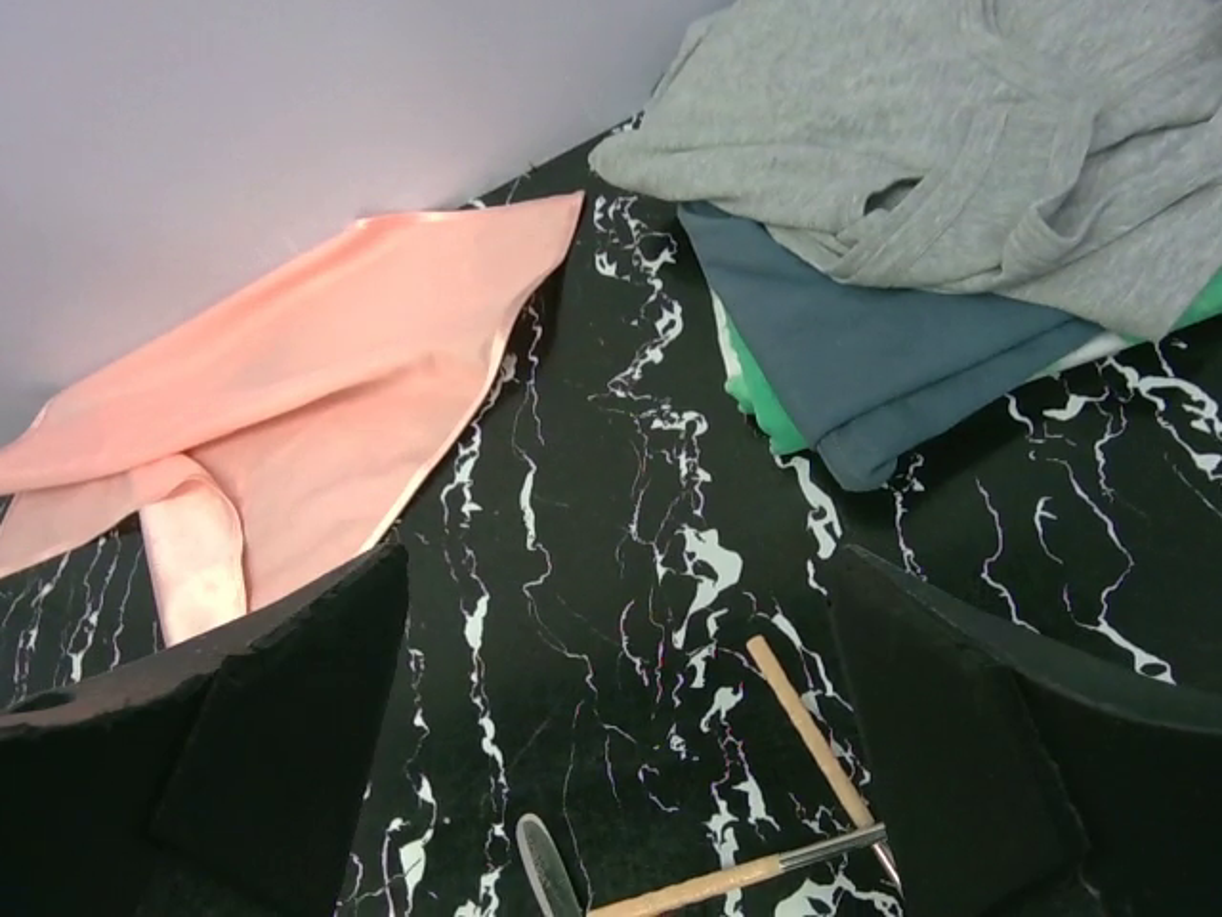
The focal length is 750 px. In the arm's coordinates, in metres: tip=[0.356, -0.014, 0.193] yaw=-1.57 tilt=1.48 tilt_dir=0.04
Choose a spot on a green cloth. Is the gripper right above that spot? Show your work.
Green cloth: pixel (764, 411)
Where the gripper would land: (812, 756)
Gap right in the picture ≈ 0.006 m (measured parallel to the ground, though from here the point appears left of the landing spot)
Gap up in the picture ≈ 0.141 m
Picture right, in the arm's axes = (cos(yaw), sin(yaw)) = (cos(-1.57), sin(-1.57)) = (0.001, -1.000)
Picture up, in the arm's axes = (-sin(yaw), cos(yaw)) = (1.000, 0.001)
Move = gap right * picture right + gap up * picture up = 0.006 * (0.001, -1.000) + 0.141 * (1.000, 0.001) = (0.141, -0.006) m
Goal = tip + move = (0.356, -0.014) + (0.141, -0.006) = (0.497, -0.020) m
Distance to move = sqrt(0.141^2 + (-0.006)^2) = 0.141 m
Lined up (within 0.02 m)? 0.141 >= 0.02, so no
